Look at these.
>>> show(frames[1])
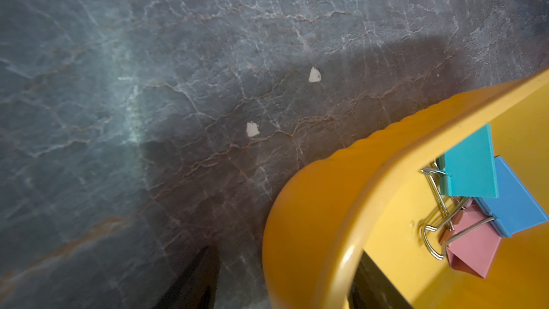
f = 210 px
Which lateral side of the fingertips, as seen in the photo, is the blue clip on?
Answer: right
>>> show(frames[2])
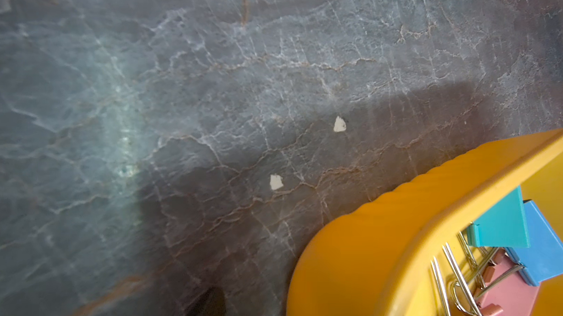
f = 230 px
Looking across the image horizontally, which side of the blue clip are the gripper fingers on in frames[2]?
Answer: left
